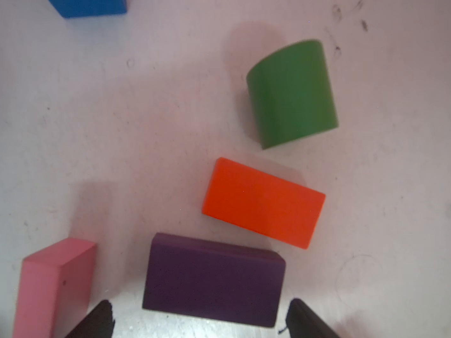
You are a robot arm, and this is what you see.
Prompt: Would light from a torch held at the pink bar at column 50, row 296 have to travel left or right across the picture to reach the green cylinder at column 291, row 91?
Response: Right

Prompt: After a horizontal flip of the picture, which one should I tell a viewer is the leftmost, the green cylinder at column 291, row 91 or the pink bar at column 50, row 296?
Response: The green cylinder

